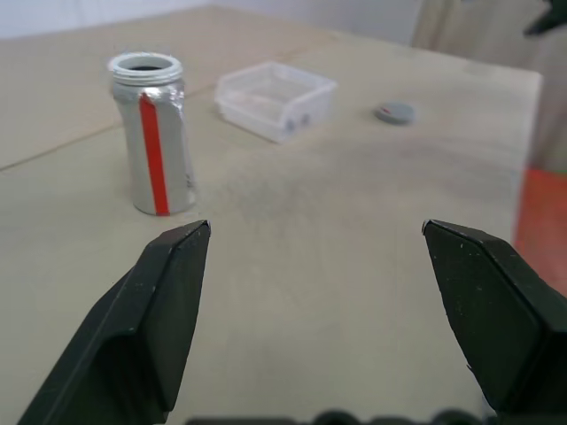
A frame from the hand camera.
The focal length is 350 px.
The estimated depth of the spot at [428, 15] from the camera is 1178 mm.
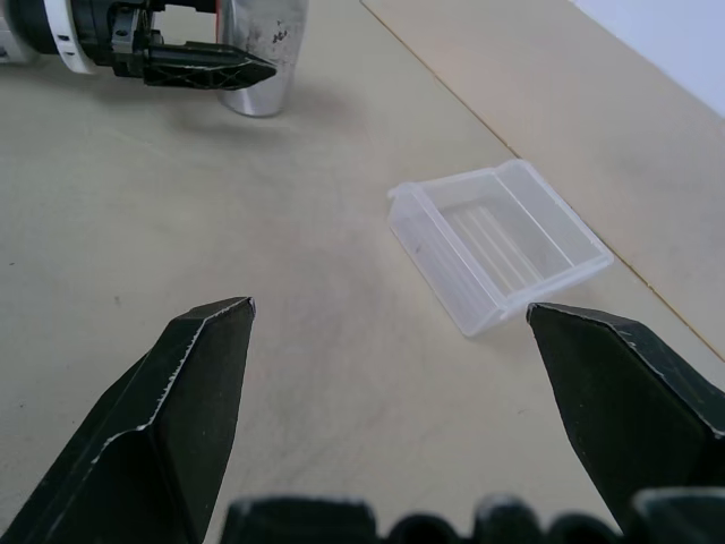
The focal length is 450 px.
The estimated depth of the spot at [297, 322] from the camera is 232 mm.
